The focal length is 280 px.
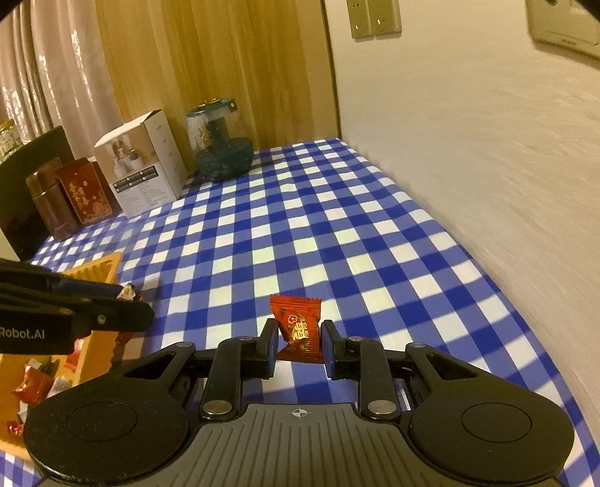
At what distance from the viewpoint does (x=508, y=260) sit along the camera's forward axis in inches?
9.01

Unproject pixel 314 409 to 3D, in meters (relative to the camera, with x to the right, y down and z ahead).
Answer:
(0.003, 0.034, 0.057)

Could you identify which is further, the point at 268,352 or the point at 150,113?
the point at 150,113

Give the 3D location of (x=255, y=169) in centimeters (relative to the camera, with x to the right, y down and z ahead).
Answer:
(-9.4, -19.1, 57.2)

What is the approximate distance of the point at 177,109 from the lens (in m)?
0.529

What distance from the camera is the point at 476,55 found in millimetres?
172

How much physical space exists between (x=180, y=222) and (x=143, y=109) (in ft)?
1.051

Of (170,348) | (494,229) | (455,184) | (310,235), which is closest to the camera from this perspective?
(170,348)

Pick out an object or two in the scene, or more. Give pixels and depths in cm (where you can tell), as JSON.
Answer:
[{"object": "green glass jar", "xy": [221, 144]}, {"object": "tray", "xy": [98, 267], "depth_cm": 29.8}, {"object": "wooden panel", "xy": [210, 64], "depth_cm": 48.2}, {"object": "bright red candy wrapper", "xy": [298, 324], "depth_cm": 14.4}, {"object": "white box", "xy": [144, 167], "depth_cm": 46.7}]

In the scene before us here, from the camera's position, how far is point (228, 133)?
492 mm

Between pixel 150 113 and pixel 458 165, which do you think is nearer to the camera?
pixel 458 165

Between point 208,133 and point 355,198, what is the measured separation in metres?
0.306

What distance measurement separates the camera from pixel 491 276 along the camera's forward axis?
26.3 centimetres

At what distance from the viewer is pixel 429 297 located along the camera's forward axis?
25.9cm

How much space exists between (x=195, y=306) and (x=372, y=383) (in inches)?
10.84

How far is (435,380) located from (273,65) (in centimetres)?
65.5

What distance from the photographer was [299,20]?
1.481 feet

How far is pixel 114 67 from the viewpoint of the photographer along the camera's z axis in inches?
16.31
